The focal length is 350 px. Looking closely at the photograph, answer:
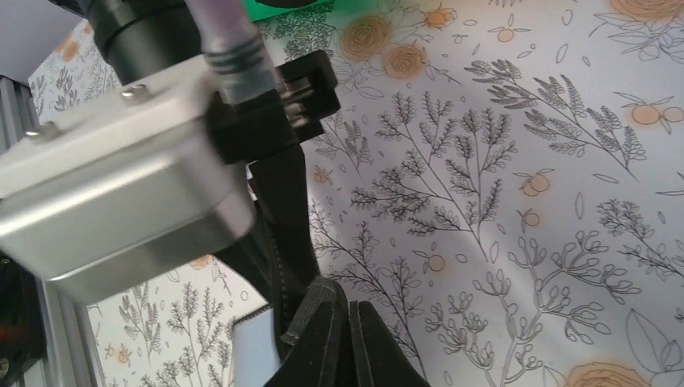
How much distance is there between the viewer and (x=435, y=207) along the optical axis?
202 mm

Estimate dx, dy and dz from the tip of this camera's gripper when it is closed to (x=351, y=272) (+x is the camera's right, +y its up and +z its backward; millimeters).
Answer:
(3, -12, -115)

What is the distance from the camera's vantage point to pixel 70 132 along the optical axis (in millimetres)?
67

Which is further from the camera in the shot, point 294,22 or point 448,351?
point 294,22

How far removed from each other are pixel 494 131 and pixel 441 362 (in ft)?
0.43

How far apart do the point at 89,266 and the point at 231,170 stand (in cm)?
3.3

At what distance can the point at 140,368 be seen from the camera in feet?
0.82

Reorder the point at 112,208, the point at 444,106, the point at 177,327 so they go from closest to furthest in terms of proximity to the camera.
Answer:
the point at 112,208, the point at 444,106, the point at 177,327

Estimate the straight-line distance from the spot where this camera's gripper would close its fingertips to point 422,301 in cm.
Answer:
10.6

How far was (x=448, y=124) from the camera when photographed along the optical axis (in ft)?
0.70

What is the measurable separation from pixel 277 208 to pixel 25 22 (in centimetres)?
54.4

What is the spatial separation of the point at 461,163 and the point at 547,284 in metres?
0.08

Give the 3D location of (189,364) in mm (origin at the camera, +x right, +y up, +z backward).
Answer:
(-106, -115, -235)

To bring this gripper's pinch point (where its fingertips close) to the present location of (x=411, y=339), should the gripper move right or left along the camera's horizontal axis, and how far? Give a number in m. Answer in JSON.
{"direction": "right", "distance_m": 0.035}

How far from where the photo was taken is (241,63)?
0.229ft

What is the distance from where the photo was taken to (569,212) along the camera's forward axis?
176 millimetres

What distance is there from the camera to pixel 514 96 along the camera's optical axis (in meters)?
0.20

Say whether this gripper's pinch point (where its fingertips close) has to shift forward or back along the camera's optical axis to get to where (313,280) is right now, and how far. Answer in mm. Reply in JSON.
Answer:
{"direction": "forward", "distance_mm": 56}

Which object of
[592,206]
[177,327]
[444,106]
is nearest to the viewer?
[592,206]

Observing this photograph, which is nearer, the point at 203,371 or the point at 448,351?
the point at 448,351

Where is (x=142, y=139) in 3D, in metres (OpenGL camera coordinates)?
(-0.038, 0.011, -0.065)

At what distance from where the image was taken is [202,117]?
68mm

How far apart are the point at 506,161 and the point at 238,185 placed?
0.17 metres

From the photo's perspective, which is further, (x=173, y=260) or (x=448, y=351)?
(x=448, y=351)

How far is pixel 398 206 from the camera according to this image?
21.1 centimetres

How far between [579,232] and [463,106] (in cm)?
9.5

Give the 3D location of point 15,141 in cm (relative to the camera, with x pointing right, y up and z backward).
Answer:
(-39.2, 6.6, -41.0)
